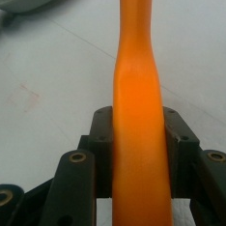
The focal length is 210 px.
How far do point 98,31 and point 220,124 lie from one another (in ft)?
0.574

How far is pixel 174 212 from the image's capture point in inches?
5.22

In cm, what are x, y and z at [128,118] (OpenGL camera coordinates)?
(0.7, -0.2, -8.7)

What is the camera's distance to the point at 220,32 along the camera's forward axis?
18.8 cm

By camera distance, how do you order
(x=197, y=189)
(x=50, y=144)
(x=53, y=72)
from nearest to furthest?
(x=197, y=189)
(x=50, y=144)
(x=53, y=72)

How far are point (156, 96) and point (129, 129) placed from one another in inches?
0.80

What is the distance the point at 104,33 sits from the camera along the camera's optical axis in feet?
0.807

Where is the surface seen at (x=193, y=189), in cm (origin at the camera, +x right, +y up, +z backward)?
(2.9, -2.8, -7.6)

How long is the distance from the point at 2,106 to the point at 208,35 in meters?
0.239

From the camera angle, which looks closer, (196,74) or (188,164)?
(188,164)

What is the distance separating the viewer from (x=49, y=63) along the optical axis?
25.9cm

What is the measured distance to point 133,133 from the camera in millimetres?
84

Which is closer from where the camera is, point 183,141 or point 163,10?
point 183,141

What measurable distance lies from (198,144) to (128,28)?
65 millimetres

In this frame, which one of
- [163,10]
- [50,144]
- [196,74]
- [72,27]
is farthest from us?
[72,27]

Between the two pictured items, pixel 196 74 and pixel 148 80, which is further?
pixel 196 74

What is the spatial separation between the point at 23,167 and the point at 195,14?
0.226 m

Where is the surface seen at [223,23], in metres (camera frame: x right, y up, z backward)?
(0.102, 0.082, -0.190)

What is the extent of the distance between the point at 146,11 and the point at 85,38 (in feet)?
0.544

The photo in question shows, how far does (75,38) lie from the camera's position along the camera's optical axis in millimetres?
263

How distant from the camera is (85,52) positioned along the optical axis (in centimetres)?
24.3

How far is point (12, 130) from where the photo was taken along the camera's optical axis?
229 mm

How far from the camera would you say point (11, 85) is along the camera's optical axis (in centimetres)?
26.7
